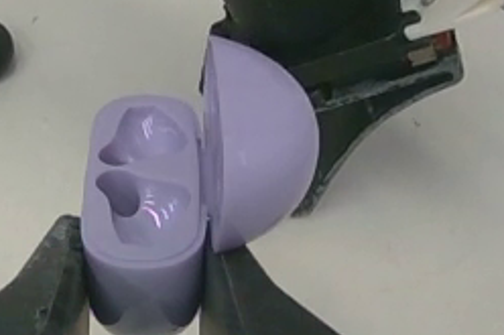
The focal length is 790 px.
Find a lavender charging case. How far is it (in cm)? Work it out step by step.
Position in the image: (177, 187)
Edges: (90, 276), (280, 68)
Span in the image = sqrt((280 - 90)^2 + (276 - 68)^2) = 282 px
Real span ≈ 4.6 cm
Depth = focal length * real span / span in the image = 790 * 4.6 / 282 = 12.9 cm
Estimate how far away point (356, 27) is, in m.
0.292
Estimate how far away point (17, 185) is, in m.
0.402
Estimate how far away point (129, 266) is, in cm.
12.0
